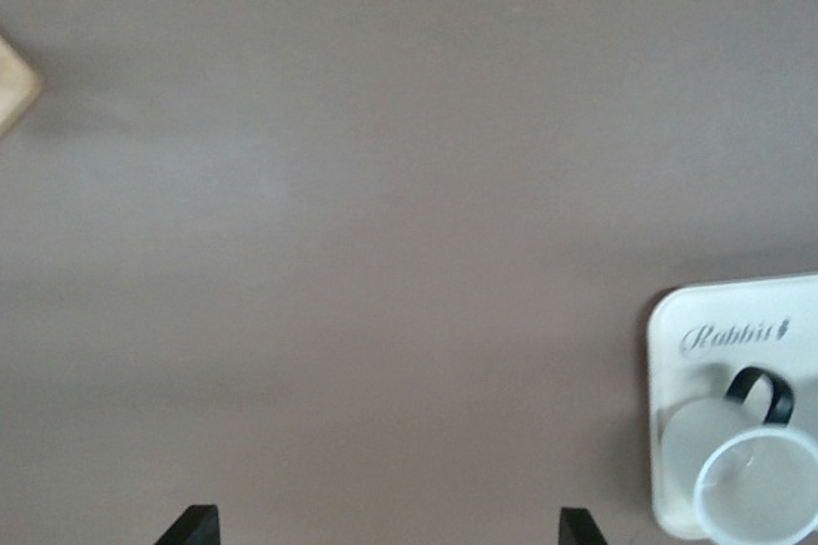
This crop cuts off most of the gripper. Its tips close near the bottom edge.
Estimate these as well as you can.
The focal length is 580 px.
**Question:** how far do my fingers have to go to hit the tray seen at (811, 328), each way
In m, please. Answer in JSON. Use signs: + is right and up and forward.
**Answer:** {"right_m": 0.32, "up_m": 0.03, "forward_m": 0.30}

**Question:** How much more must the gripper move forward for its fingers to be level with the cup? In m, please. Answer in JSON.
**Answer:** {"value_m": 0.31}

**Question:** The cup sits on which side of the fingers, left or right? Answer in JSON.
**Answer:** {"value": "right"}

